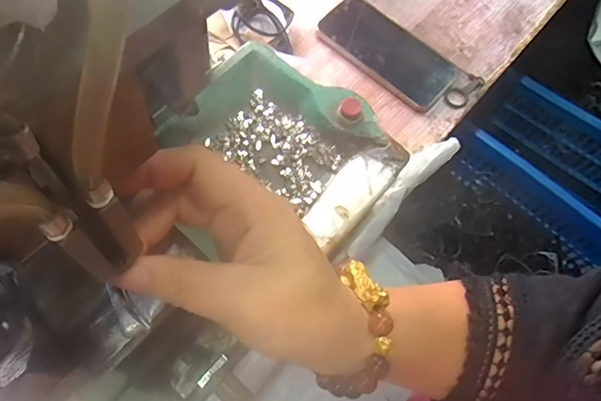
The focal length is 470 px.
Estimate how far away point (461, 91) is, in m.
0.522
